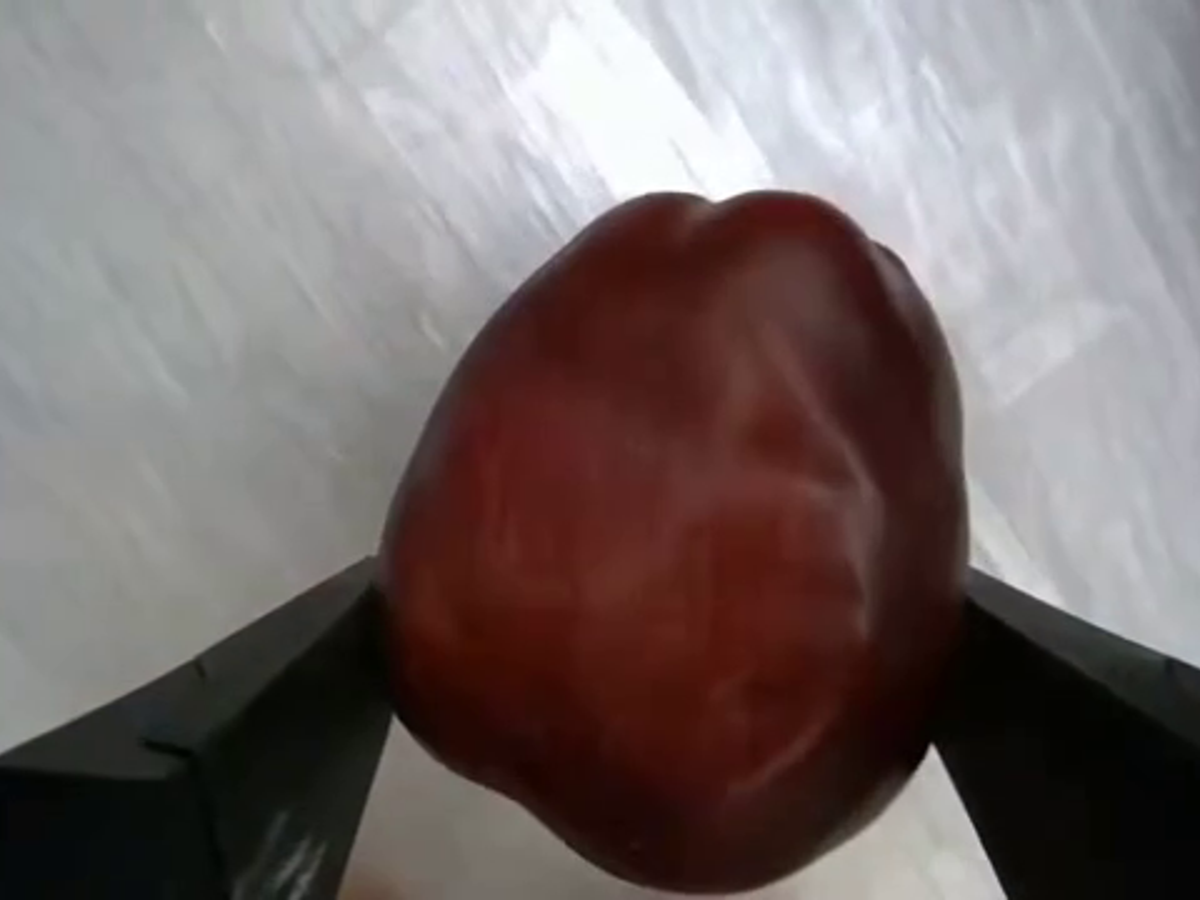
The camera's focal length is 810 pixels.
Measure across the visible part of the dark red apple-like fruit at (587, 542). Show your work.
True size ~ 6.2 cm
Endpoints: (383, 542), (966, 542)
Size in pixels = 966 - 383 = 583 px
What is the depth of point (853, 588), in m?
0.08
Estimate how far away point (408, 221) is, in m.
0.13
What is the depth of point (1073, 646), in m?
0.08
